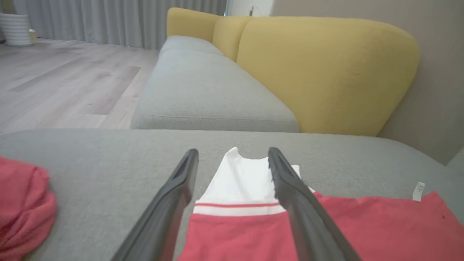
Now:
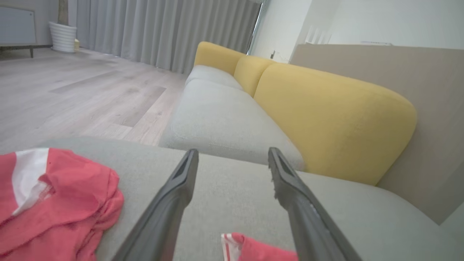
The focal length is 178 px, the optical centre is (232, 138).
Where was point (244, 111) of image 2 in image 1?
[225, 75]
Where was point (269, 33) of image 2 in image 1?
out of view
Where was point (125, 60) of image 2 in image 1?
[91, 44]
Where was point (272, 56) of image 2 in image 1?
[250, 12]
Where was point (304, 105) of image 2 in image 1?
[291, 58]
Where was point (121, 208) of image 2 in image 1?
[53, 219]
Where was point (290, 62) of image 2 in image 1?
[272, 15]
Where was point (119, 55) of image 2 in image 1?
[83, 39]
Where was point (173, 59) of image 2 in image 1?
[143, 35]
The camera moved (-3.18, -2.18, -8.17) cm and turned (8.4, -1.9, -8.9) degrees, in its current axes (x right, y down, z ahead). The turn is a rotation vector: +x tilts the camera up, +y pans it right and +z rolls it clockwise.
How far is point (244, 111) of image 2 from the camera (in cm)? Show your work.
Match in image 1: (225, 75)
Lens distortion: small
Without the rotation = (225, 75) rotated by (-8.4, 1.9, 8.9) degrees = (239, 103)
Shift in y = 103 − 111 = -8 px, too small to triangulate
Depth ≈ 92.4 cm
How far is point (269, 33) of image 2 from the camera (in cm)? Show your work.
Match in image 1: out of view, so can't triangulate
Depth ≈ 251.8 cm
